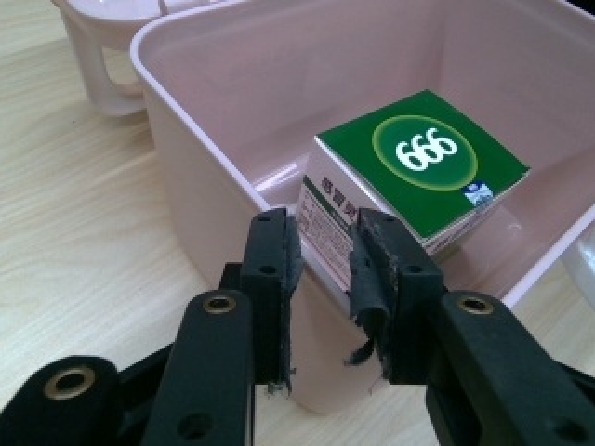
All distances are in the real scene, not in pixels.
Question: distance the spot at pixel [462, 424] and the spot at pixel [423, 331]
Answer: About 0.018m

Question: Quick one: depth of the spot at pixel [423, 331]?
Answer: About 0.079m

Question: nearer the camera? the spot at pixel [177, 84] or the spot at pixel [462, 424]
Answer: The spot at pixel [462, 424]

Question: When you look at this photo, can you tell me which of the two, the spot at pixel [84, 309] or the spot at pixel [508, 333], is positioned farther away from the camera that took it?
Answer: The spot at pixel [84, 309]

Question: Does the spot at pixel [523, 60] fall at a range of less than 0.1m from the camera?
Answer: No

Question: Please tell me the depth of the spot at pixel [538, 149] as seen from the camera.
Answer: About 0.258m

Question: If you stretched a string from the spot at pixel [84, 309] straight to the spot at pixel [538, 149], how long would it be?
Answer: About 0.286m

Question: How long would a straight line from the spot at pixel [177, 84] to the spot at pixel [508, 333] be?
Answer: About 0.168m

